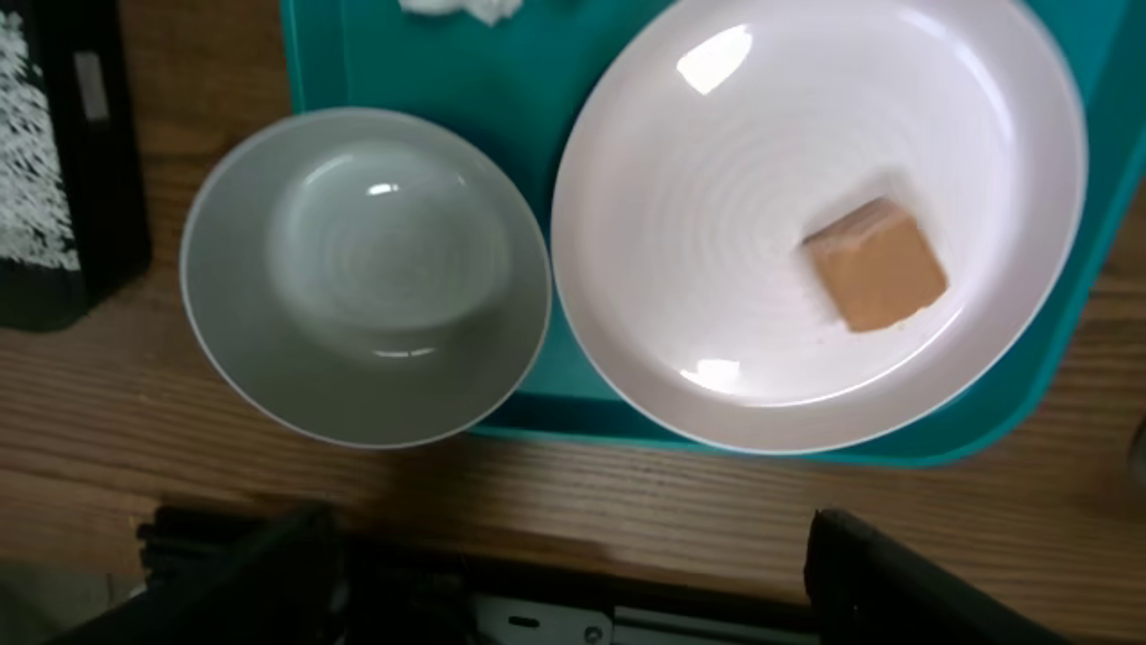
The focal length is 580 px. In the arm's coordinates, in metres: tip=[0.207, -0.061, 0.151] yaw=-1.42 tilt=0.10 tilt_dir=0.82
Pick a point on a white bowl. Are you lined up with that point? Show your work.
White bowl: pixel (364, 262)
Going straight down, the gripper lands at: (595, 269)
Error right in the image ~ -0.093 m
Error up in the image ~ 0.002 m
Image right, in the arm's axes = (cos(yaw), sin(yaw)) = (cos(-1.42), sin(-1.42)) = (0.150, -0.989)
Image up, in the arm's axes = (-sin(yaw), cos(yaw)) = (0.989, 0.150)
Move = error right * image right + error up * image up = -0.093 * (0.150, -0.989) + 0.002 * (0.989, 0.150) = (-0.012, 0.092) m
Goal = tip + move = (0.207, -0.061) + (-0.012, 0.092) = (0.195, 0.031) m
Length of the move = sqrt((-0.012)**2 + 0.092**2) = 0.093 m
Lined up (within 0.02 m)? 0.093 >= 0.02, so no
